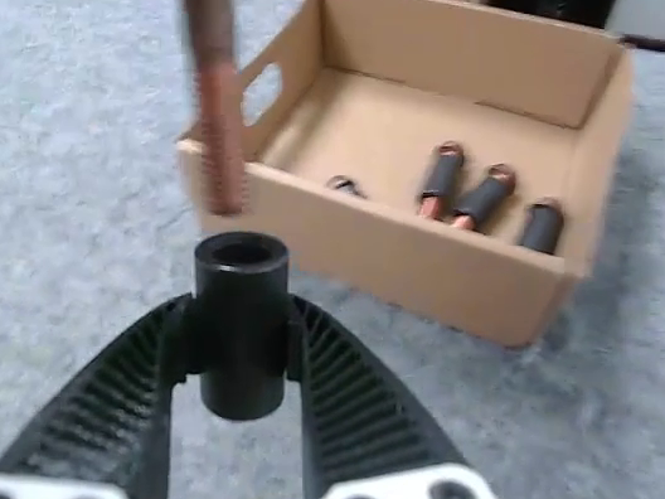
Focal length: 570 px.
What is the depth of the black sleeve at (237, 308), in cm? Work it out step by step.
Actual size ≈ 4.3 cm
Edges: (237, 232), (237, 420)
Apparent size = 420 - 232 = 188 px
Depth = focal length · actual size / apparent size = 570 · 4.3 / 188 = 13.0 cm
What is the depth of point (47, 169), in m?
0.39
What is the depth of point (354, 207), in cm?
25.2
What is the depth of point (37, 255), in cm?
34.0
